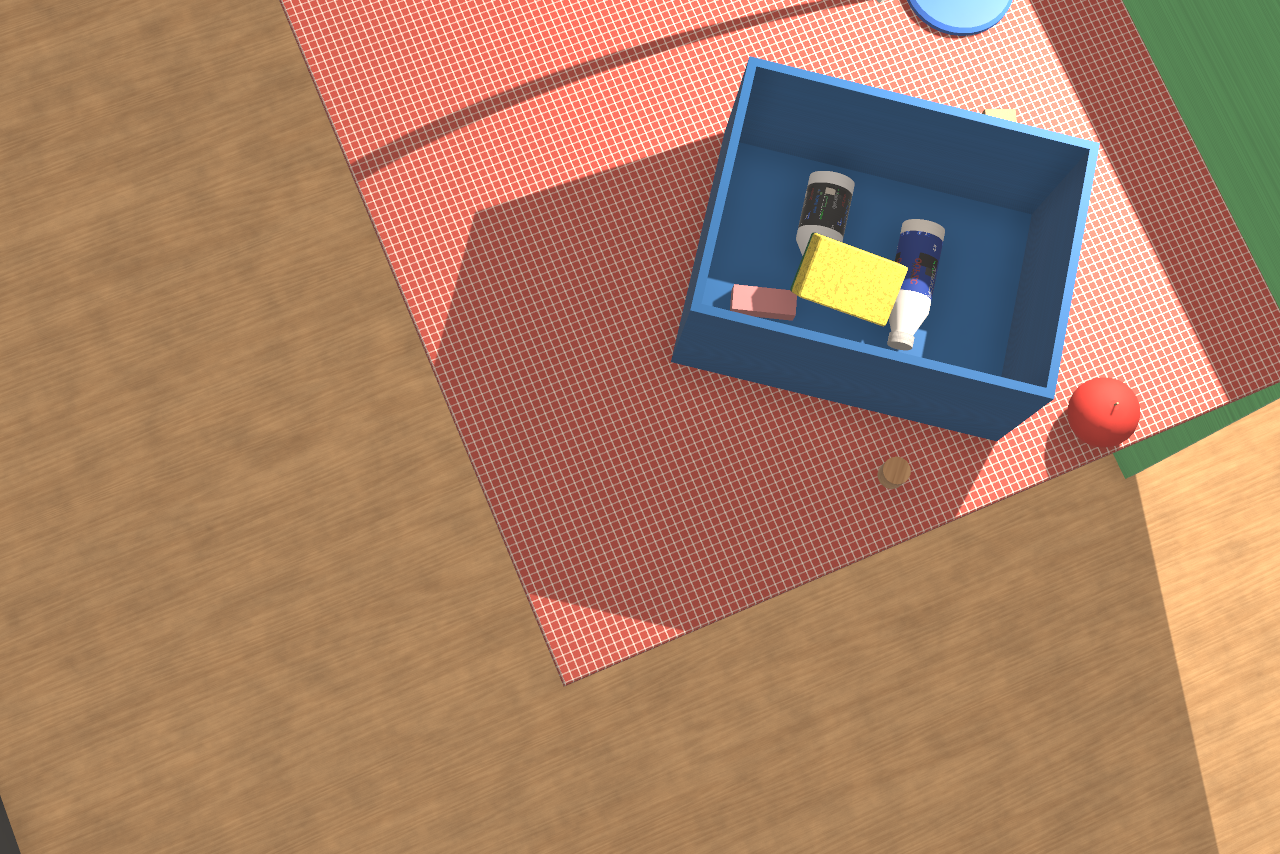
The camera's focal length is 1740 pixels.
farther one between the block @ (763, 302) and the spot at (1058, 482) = spot at (1058, 482)
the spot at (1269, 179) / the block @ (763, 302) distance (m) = 0.65
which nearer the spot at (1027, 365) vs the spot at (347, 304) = spot at (1027, 365)
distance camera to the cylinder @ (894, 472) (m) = 2.02
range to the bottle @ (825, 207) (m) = 2.06
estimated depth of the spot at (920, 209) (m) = 2.13
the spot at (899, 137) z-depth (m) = 2.01
